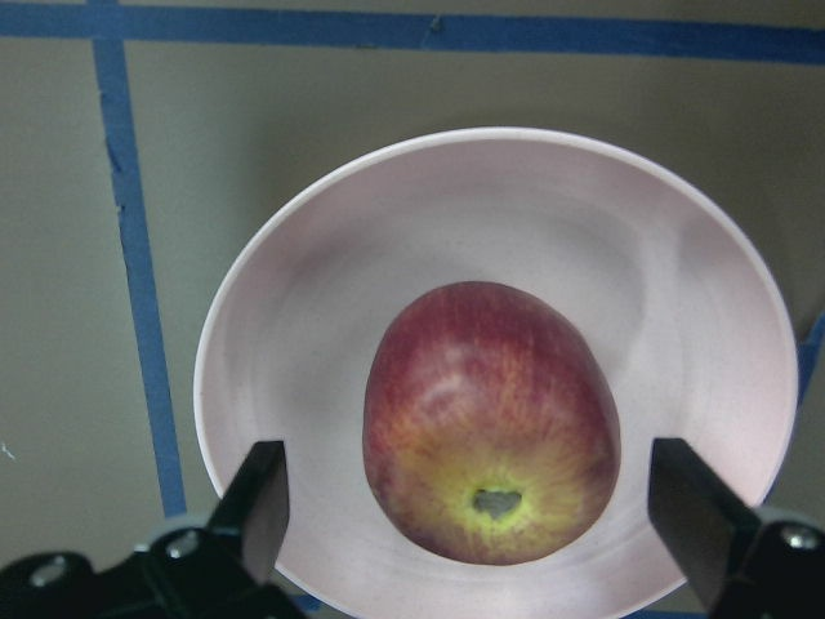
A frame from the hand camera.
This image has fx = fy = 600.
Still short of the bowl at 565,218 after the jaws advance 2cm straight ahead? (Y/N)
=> Y
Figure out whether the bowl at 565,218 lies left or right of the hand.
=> Right
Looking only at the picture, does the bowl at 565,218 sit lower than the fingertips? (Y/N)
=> N
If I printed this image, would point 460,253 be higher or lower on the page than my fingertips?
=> Higher
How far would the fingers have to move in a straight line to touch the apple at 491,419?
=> 2cm
